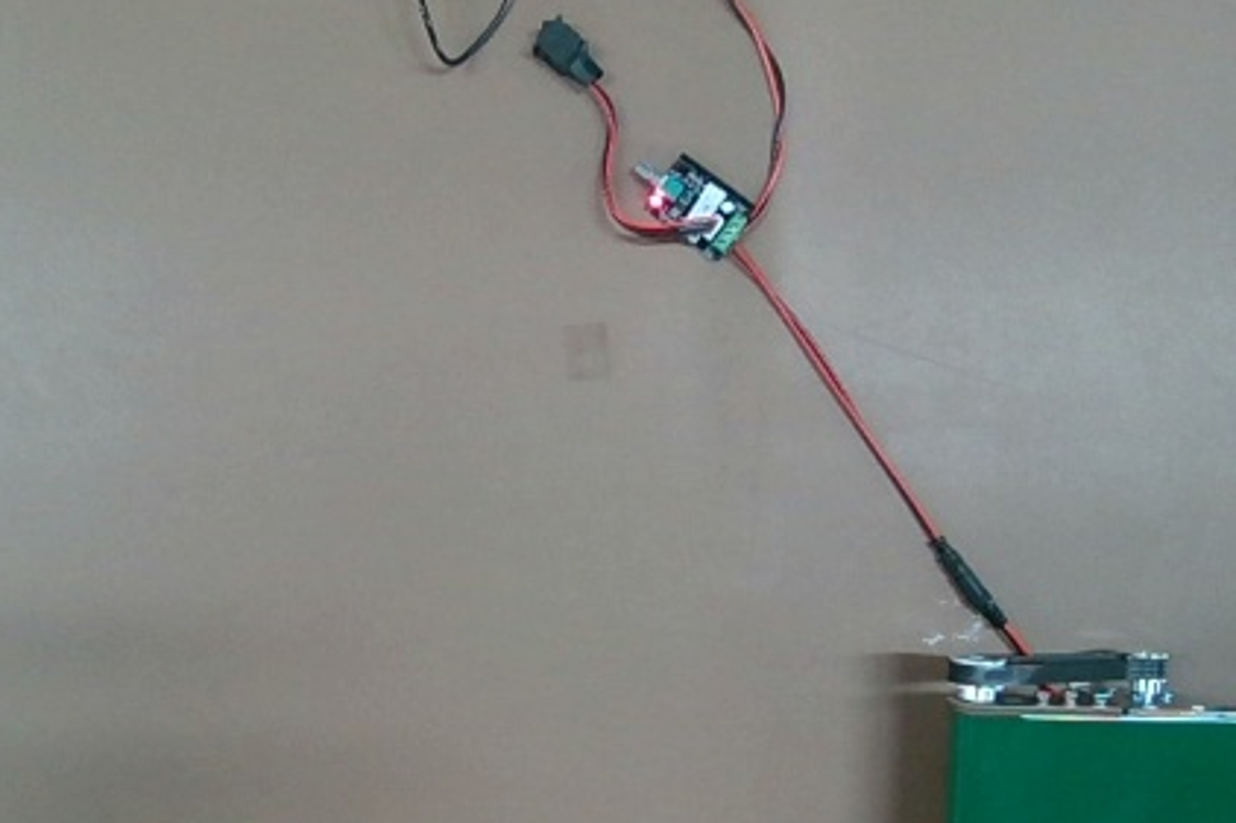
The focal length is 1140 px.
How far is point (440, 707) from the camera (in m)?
0.622
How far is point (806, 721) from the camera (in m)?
0.623
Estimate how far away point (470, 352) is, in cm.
60.6
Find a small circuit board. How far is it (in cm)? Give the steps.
Location: (683, 197)
Edges: (643, 167), (738, 235)
Apparent span = √((738 - 643)² + (235 - 167)²) = 117 px
True span ≈ 6.2 cm
Depth = focal length · true span / apparent span = 1140 · 6.2 / 117 = 60.4 cm
